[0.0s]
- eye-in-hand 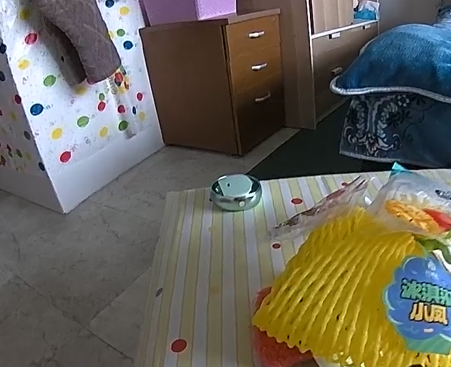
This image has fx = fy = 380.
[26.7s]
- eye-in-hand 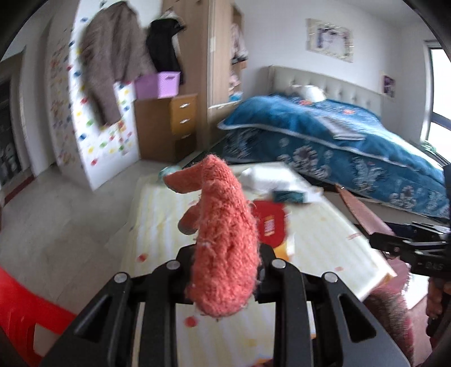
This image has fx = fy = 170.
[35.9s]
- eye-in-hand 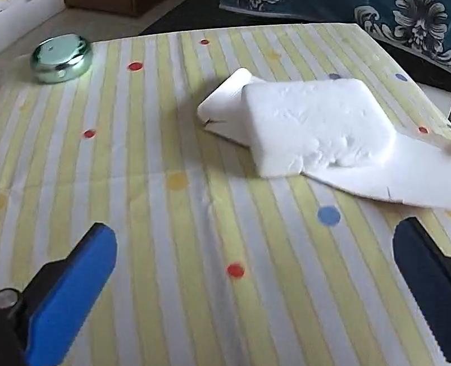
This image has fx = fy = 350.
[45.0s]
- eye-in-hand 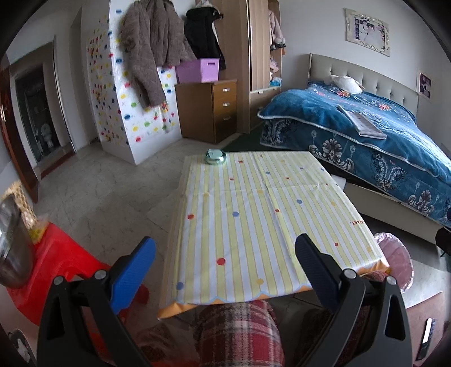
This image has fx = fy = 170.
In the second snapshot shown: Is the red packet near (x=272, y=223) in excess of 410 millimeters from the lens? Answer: no
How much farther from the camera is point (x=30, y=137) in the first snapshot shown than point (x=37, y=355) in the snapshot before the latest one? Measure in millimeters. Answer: 1231 millimeters
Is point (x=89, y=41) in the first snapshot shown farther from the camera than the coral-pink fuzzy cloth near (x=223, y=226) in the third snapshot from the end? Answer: yes
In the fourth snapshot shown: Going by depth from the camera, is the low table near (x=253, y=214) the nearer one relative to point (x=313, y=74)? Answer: yes
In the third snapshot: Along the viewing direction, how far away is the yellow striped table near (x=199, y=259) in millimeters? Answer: 197 millimeters
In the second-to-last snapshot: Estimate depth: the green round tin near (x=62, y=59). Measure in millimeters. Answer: 291 millimeters
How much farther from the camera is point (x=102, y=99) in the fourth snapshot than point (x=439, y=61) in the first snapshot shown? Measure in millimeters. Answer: 564 millimeters
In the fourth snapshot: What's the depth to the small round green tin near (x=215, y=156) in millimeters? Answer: 527 millimeters
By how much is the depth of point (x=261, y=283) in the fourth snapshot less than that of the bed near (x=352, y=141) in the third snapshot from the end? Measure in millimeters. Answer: 253 millimeters
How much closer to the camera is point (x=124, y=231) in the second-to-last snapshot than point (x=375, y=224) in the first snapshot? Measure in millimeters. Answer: 47 millimeters
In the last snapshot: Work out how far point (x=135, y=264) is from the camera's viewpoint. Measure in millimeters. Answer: 78 millimeters
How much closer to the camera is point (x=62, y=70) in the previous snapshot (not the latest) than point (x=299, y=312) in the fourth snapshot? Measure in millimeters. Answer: 223 millimeters
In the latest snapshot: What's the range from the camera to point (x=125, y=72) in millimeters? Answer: 932 millimeters
